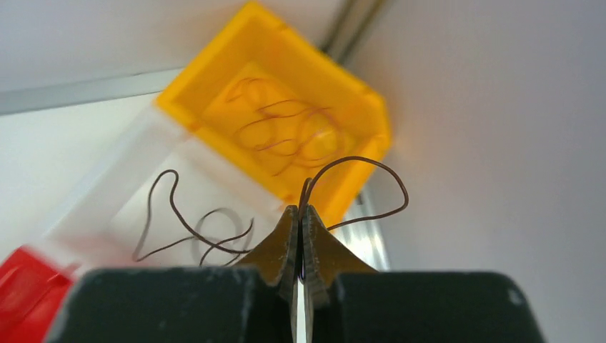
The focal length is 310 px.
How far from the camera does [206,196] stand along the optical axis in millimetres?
295

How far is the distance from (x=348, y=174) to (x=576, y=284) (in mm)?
173

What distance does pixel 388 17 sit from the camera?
270mm

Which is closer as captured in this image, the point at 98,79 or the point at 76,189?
the point at 76,189

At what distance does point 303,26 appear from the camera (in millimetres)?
305

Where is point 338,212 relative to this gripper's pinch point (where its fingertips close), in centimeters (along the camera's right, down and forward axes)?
(3.3, 1.7, 13.0)

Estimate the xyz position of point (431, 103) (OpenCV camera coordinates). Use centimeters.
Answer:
(10.3, -5.7, 24.8)

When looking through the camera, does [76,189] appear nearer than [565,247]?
No

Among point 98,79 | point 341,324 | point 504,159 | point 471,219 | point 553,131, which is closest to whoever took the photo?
point 341,324

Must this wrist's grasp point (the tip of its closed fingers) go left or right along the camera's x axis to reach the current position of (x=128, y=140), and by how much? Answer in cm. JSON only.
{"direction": "left", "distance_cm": 12.3}

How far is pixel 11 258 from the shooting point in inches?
7.59

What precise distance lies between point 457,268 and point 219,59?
261mm

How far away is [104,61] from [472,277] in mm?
333

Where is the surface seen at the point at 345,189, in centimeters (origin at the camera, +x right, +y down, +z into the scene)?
(3.9, 1.4, 28.4)

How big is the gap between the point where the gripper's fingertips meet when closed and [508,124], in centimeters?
13.9

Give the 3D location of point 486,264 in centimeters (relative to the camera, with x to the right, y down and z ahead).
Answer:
(13.3, 6.5, 22.3)

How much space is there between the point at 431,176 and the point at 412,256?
94mm

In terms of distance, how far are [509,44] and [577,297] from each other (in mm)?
145

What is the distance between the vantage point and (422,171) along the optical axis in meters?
0.273

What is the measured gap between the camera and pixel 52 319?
0.250 meters

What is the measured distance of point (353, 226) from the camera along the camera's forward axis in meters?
0.354

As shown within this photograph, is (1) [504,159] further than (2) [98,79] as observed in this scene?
No

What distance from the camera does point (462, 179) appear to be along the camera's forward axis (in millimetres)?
232

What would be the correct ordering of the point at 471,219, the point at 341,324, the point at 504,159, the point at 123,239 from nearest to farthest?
the point at 341,324
the point at 504,159
the point at 471,219
the point at 123,239

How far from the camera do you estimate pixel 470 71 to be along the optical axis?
204 millimetres

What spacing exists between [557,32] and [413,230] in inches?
7.76

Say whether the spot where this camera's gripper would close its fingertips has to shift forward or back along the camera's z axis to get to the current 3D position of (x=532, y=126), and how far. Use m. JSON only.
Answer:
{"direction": "forward", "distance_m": 0.022}
